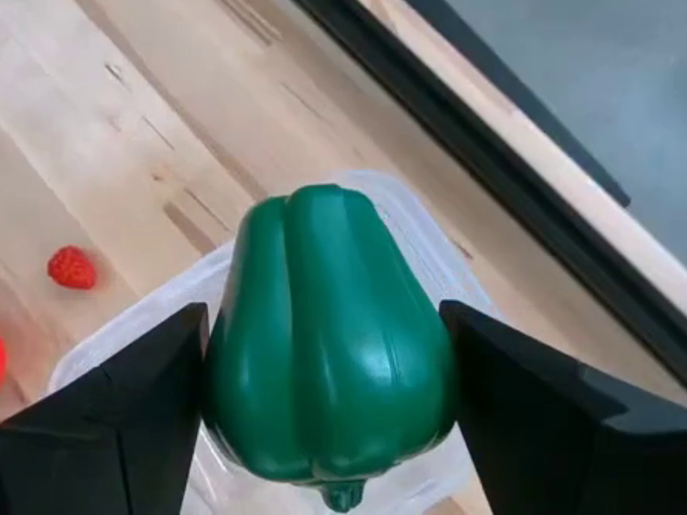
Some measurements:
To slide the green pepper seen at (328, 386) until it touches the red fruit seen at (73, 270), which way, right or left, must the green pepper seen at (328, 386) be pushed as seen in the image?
left
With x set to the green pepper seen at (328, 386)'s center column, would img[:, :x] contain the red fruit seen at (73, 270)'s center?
yes
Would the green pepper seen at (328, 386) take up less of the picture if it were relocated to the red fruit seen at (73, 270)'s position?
yes
